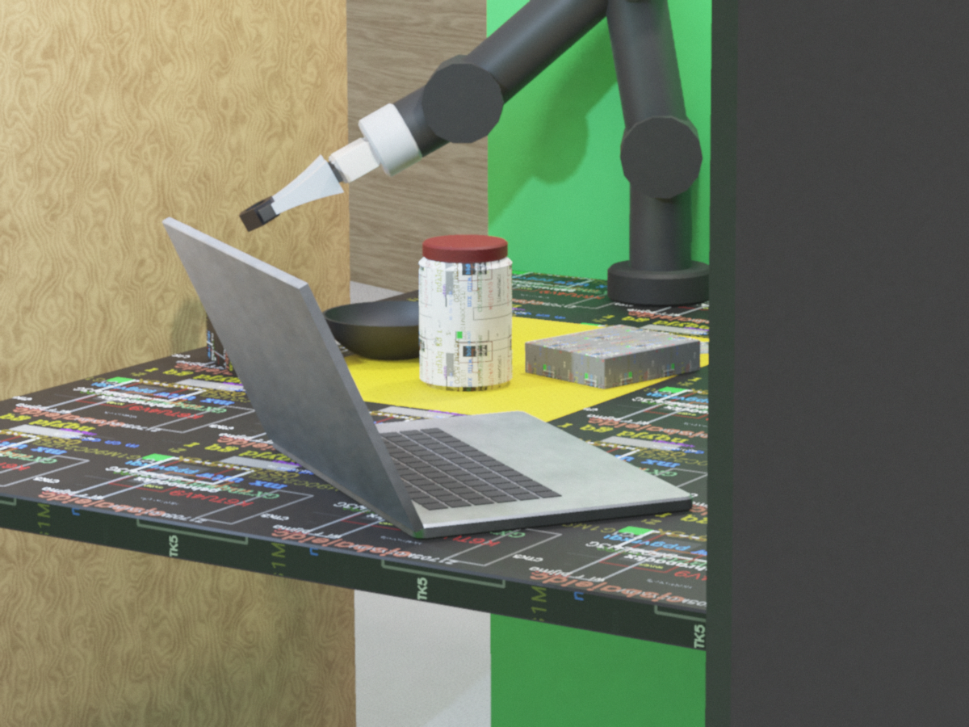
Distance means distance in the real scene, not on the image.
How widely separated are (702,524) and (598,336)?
0.606 metres

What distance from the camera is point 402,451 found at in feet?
8.454

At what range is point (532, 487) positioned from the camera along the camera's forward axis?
96.55 inches

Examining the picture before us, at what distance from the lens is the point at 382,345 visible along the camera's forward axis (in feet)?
9.779

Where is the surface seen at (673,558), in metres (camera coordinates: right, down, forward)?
(0.139, 0.143, 2.290)

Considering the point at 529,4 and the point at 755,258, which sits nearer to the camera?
the point at 755,258

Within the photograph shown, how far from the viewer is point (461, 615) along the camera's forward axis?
4.484 m

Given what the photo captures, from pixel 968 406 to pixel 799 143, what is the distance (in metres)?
0.378

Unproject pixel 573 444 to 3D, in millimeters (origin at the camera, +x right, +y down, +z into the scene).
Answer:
(74, 68, 2603)

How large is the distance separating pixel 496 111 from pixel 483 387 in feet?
1.710

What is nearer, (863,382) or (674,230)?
(863,382)

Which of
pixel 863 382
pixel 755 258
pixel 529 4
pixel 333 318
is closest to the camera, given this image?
pixel 755 258

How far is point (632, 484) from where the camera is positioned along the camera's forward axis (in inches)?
97.06

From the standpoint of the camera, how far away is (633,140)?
3.257 meters

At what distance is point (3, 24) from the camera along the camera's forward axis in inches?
122.46

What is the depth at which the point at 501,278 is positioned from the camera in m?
2.859

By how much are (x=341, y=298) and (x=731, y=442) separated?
1583mm
